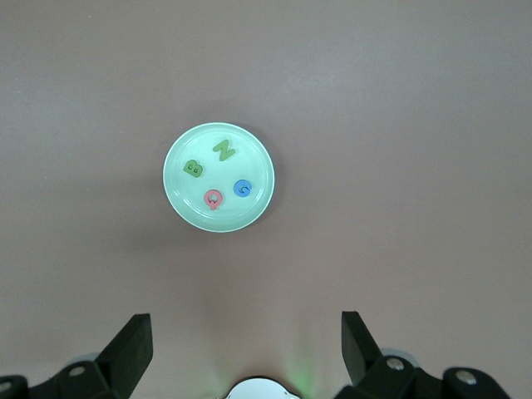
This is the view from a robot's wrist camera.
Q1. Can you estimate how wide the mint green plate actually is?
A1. 0.196m

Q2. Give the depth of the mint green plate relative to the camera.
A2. 0.591m

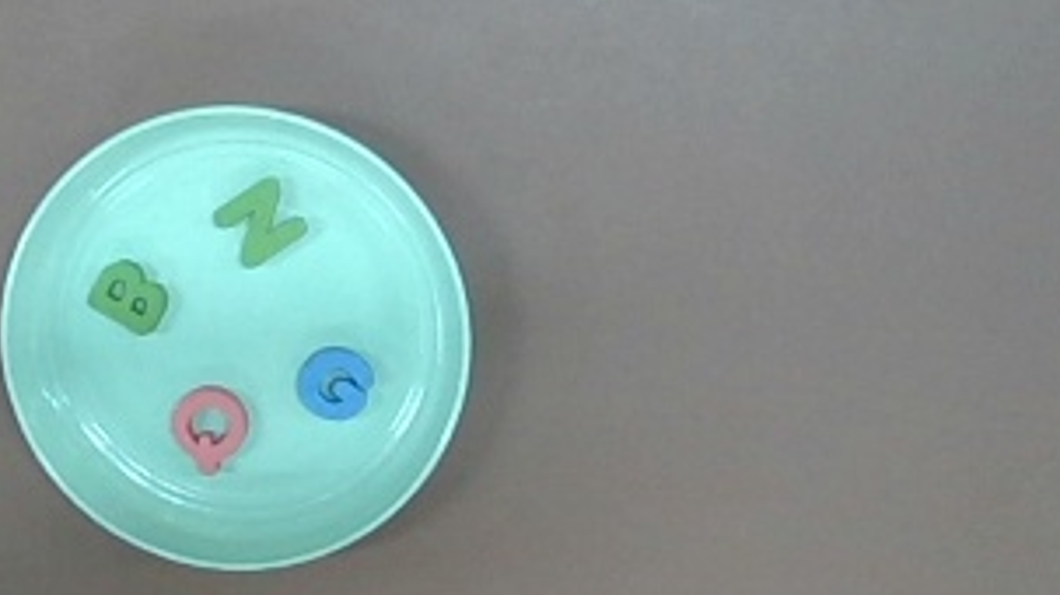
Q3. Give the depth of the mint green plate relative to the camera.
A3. 0.587m

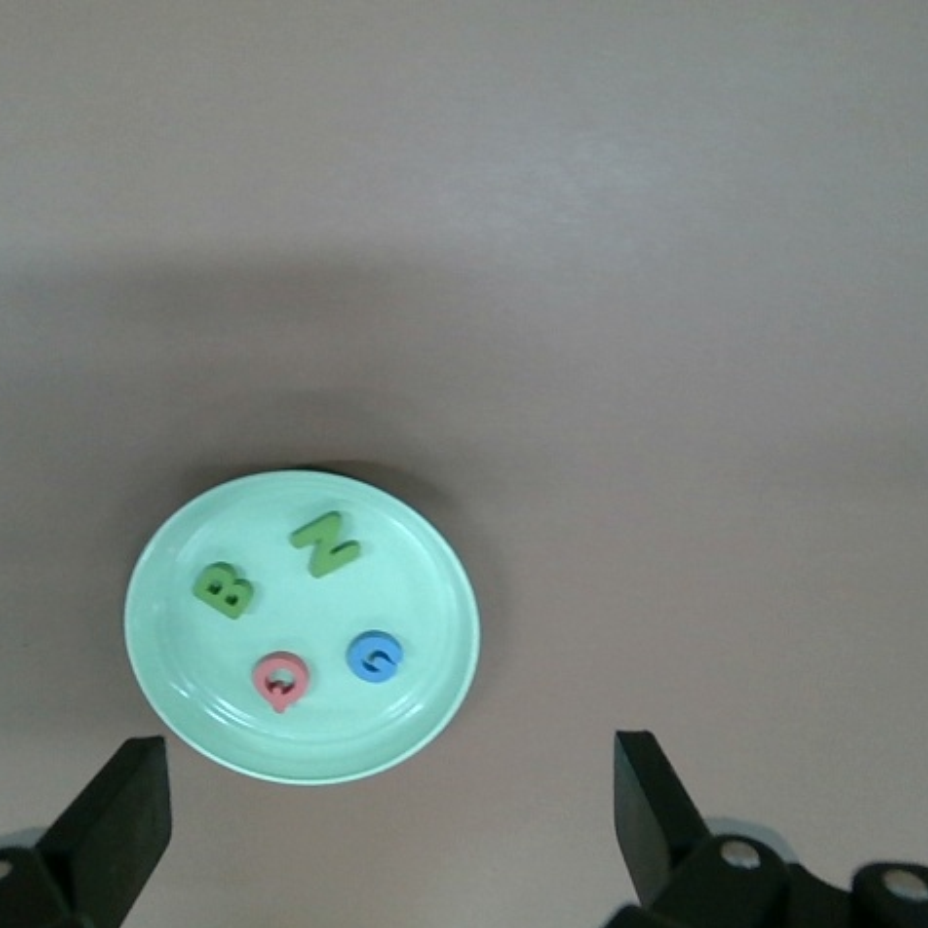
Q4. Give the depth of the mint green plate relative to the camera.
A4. 0.439m

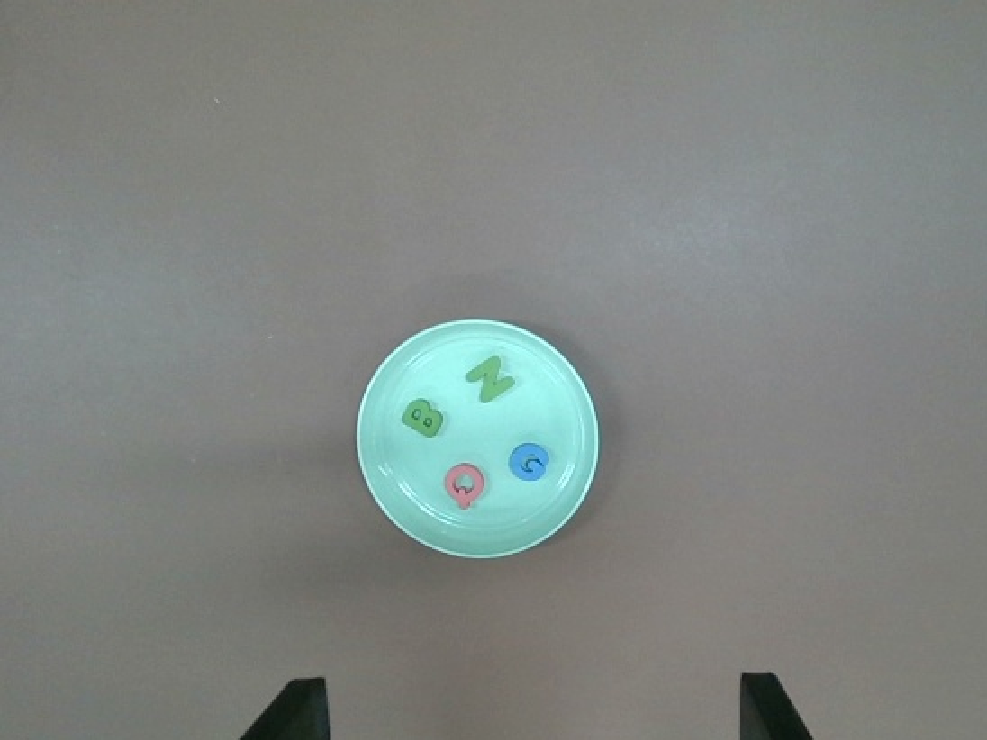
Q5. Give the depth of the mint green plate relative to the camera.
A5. 0.590m

